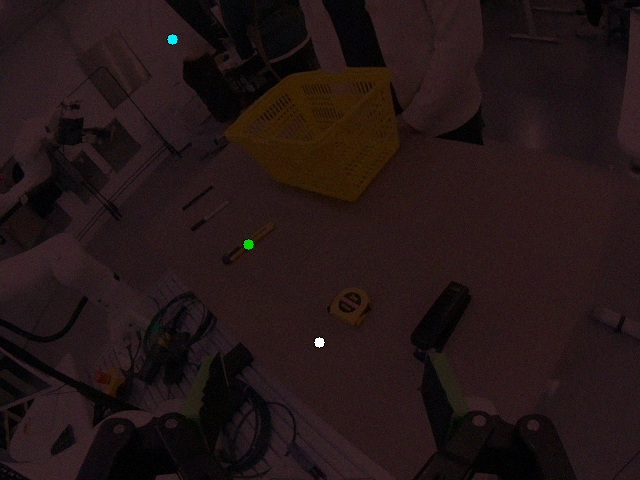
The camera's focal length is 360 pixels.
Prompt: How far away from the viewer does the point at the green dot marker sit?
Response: roughly 813mm

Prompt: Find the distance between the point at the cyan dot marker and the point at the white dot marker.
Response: roughly 2723mm

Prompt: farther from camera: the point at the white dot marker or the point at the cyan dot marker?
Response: the point at the cyan dot marker

